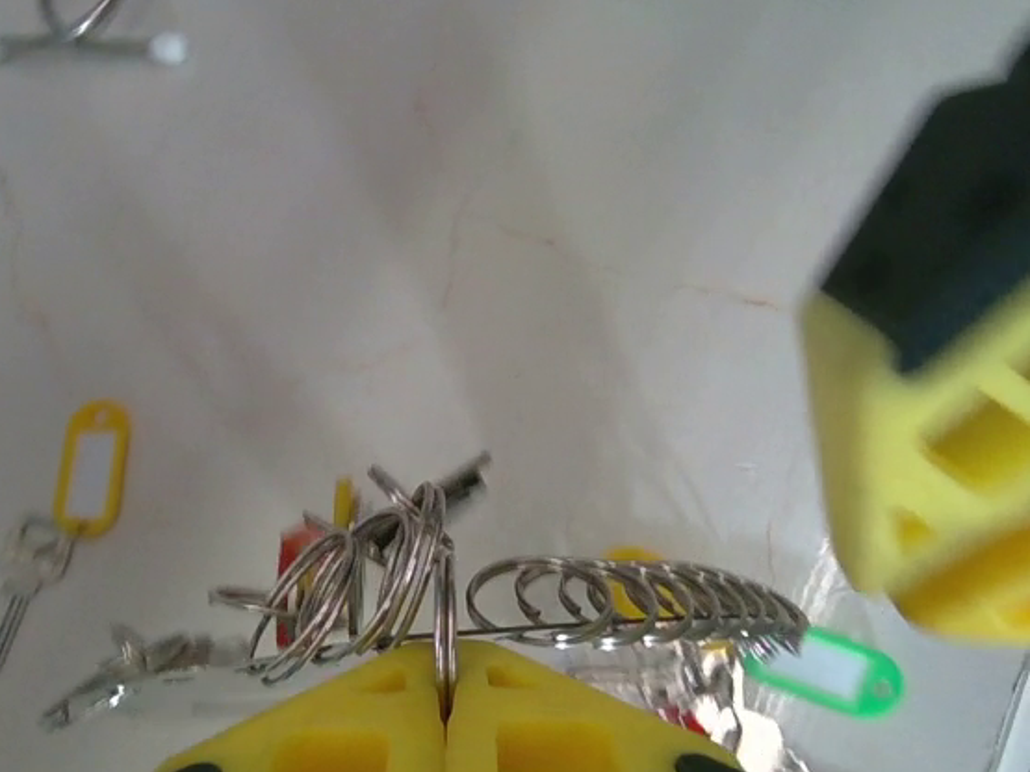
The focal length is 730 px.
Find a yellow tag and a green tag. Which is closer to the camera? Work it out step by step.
Yellow tag: at (88, 500), depth ≈ 24.9 cm
Green tag: at (847, 676), depth ≈ 22.5 cm
Comparison: 22.5 < 24.9
Closer: green tag
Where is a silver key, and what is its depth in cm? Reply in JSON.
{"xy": [38, 552], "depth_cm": 24.7}
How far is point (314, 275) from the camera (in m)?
0.267
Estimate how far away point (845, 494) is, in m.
0.089
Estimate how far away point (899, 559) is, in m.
0.088
